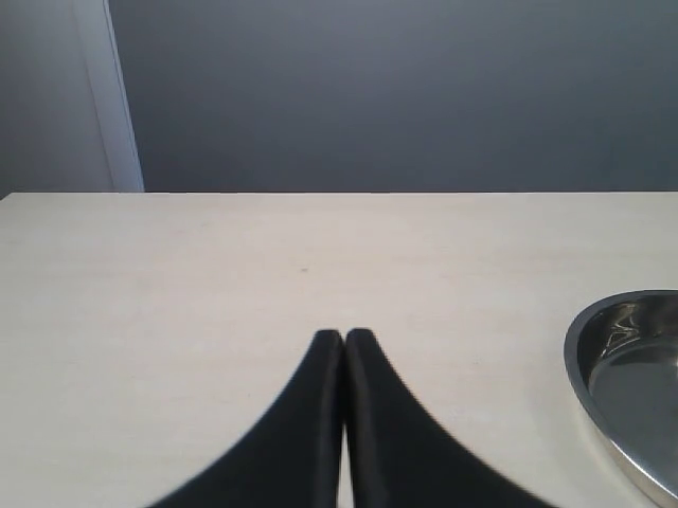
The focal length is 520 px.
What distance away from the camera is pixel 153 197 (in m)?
0.686

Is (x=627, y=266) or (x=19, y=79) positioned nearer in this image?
(x=627, y=266)

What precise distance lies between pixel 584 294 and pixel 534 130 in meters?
0.525

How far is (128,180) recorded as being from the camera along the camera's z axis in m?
0.946

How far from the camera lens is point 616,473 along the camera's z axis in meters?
0.320

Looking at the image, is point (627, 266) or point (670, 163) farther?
point (670, 163)

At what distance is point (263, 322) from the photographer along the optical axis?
1.473 feet

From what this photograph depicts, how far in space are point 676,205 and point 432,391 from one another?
482 mm

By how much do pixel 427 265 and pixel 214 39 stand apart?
0.569 m

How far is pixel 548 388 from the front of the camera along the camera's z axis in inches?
15.06

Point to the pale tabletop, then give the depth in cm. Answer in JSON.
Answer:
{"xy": [159, 275], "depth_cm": 51.5}

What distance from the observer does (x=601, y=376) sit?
391mm

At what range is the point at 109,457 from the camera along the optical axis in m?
0.329

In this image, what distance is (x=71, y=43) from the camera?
2.690 ft

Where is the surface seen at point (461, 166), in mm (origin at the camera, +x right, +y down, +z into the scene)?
(232, -119, 972)

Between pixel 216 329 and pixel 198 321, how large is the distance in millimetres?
21

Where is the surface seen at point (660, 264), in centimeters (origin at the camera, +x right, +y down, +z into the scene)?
(32.9, 3.4, 53.5)
